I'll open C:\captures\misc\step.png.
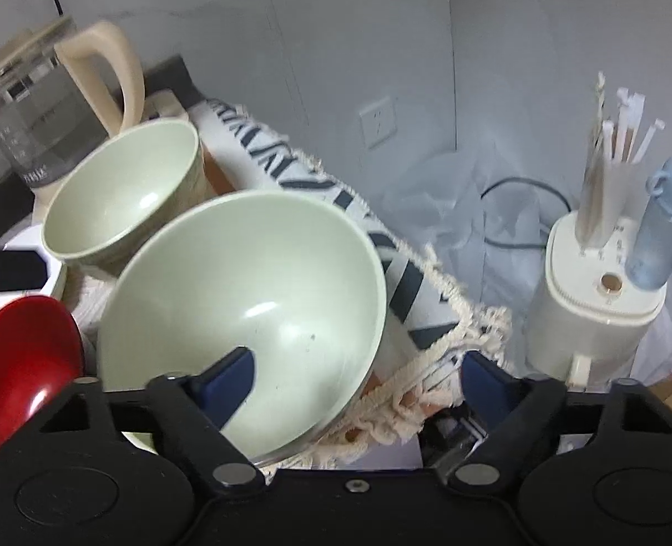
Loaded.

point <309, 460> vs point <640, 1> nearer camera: point <309, 460>
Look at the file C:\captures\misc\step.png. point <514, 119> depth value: 799 millimetres
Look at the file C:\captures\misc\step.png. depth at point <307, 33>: 616 millimetres
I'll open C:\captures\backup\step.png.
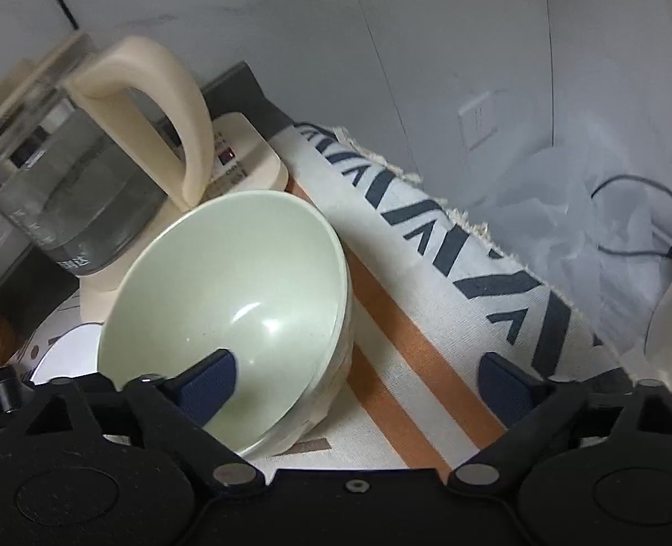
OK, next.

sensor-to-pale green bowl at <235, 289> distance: 260 millimetres
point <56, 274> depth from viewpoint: 402 millimetres
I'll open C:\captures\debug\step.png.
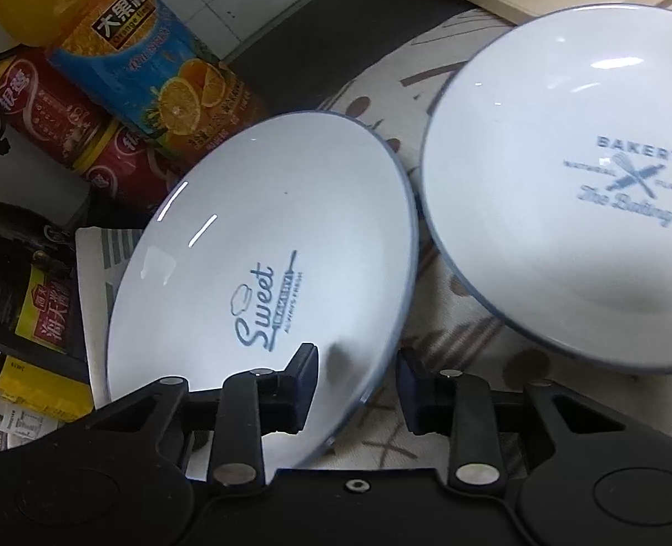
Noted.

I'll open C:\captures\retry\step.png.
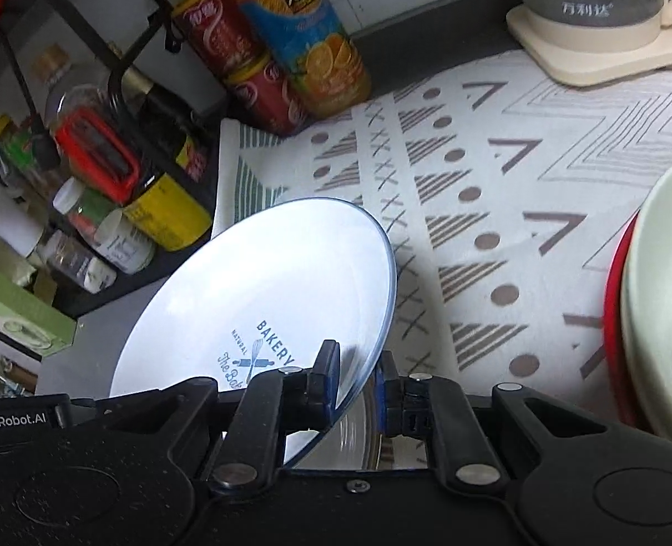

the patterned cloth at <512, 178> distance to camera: 285 millimetres
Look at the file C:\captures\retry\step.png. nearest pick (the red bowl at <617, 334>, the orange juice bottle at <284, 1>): the red bowl
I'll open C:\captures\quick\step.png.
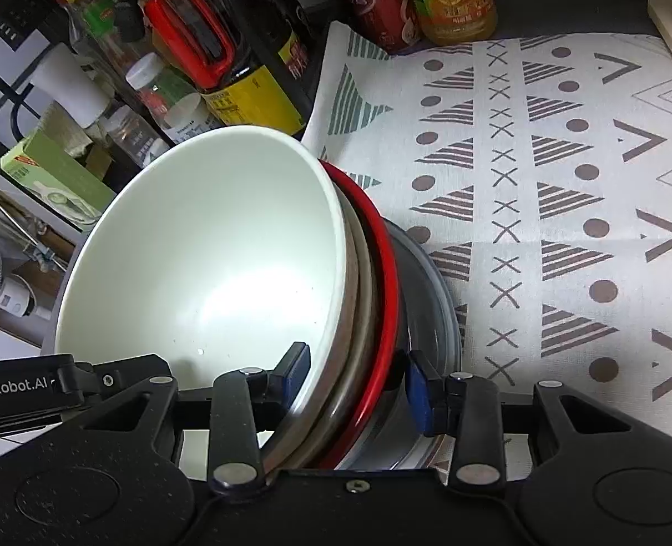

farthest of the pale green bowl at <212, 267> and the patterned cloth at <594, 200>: the patterned cloth
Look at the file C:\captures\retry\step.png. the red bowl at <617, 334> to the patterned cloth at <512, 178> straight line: 185 millimetres
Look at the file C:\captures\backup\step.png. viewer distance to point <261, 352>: 254 millimetres
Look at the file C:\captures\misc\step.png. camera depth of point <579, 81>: 590 millimetres
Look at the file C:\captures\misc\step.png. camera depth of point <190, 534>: 45 millimetres
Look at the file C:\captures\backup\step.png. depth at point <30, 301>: 400 millimetres
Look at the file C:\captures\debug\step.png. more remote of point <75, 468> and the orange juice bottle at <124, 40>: the orange juice bottle at <124, 40>
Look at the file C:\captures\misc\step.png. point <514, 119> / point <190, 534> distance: 934 millimetres
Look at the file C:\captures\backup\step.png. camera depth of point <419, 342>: 217 millimetres
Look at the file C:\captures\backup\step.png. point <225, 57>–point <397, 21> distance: 243 millimetres
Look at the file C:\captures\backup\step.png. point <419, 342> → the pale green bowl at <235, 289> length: 120 millimetres
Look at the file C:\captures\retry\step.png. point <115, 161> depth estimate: 324 millimetres
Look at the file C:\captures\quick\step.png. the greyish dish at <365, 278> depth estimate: 122 millimetres
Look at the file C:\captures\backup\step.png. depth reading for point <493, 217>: 775 millimetres
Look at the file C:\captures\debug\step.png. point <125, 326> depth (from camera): 233 millimetres
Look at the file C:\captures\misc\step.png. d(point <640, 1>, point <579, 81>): 214 millimetres
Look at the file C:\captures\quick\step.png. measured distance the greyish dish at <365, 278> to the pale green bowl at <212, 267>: 101 millimetres
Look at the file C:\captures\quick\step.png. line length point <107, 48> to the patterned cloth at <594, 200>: 467 millimetres
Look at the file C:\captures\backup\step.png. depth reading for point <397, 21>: 485 millimetres
